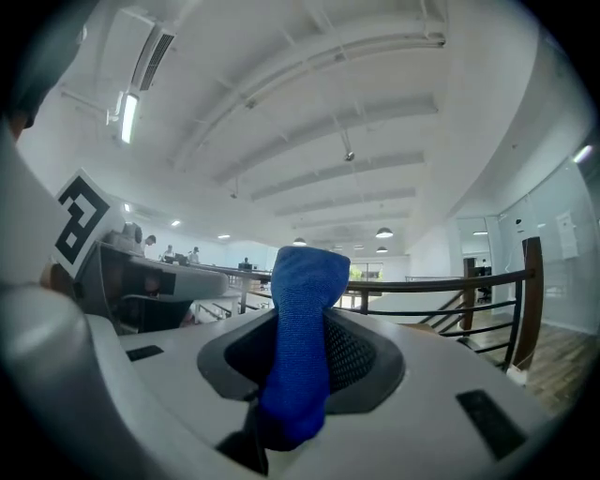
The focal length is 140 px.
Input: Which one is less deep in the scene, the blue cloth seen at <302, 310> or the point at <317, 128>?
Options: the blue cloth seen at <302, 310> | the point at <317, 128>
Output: the blue cloth seen at <302, 310>
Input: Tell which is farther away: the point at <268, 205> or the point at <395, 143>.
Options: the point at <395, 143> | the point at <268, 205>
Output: the point at <268, 205>
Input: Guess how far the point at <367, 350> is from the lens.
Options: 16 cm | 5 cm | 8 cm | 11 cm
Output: 5 cm
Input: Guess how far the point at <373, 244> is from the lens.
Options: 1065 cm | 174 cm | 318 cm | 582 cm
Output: 582 cm
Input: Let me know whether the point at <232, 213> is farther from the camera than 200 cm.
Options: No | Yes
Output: Yes
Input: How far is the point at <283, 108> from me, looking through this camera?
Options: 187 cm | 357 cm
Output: 187 cm
